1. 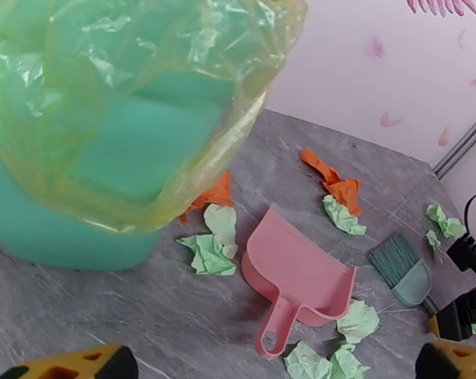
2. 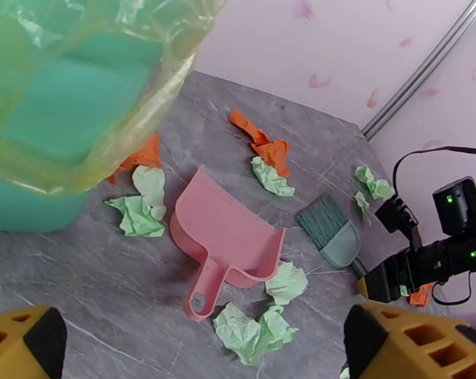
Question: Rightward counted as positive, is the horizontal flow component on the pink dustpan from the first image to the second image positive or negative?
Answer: Negative.

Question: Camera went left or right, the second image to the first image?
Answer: Left.

